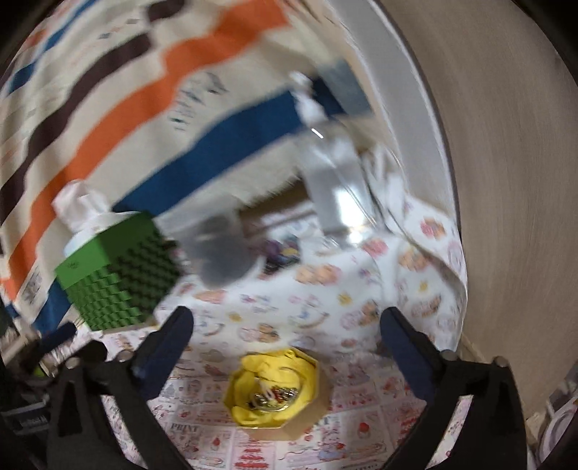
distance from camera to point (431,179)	9.1 inches
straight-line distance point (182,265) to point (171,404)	9.5 inches
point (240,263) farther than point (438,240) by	2.7 inches
